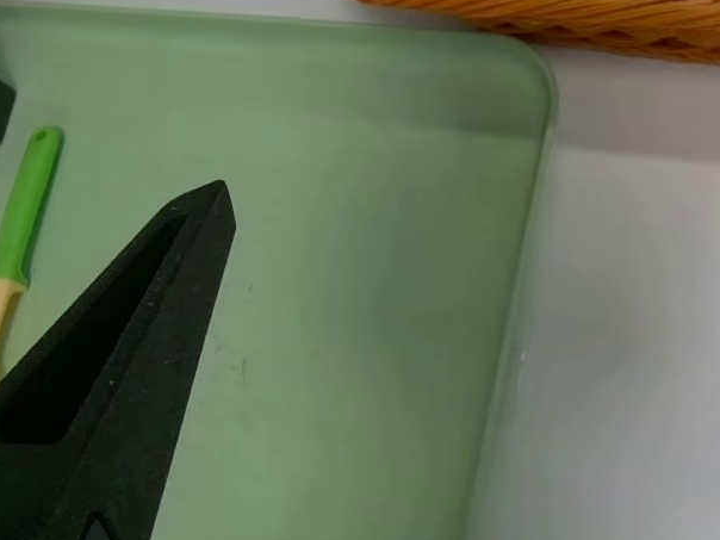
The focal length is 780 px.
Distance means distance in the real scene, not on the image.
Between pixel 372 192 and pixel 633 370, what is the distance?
5.05 inches

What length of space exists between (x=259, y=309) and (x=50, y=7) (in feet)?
0.662

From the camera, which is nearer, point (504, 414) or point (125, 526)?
point (125, 526)

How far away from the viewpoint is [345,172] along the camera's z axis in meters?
0.334

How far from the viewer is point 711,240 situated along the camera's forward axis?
0.277 m

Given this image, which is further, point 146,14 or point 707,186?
point 146,14

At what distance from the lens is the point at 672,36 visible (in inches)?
11.27

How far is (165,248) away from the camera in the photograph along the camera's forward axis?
4.17 inches

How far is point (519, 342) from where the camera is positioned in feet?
0.953

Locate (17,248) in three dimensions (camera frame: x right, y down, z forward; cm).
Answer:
(-15.1, -1.0, 36.5)

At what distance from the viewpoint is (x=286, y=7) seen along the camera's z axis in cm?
37.1

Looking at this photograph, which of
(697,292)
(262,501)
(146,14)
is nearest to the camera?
(697,292)

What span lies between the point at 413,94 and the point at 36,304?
0.193 meters

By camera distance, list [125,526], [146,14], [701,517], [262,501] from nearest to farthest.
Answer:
1. [125,526]
2. [701,517]
3. [262,501]
4. [146,14]

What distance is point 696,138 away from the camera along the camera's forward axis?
0.290m

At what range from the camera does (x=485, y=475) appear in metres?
0.280

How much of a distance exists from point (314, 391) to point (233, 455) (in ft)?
0.133

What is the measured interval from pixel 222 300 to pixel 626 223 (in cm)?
16.9

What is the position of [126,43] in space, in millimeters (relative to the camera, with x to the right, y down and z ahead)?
(-114, -113, 397)

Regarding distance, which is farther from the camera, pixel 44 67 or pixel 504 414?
pixel 44 67

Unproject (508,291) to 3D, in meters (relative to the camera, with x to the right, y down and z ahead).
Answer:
(0.058, 0.008, 0.295)

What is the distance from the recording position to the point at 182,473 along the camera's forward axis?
1.046 ft

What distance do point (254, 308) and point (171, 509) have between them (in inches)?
3.32
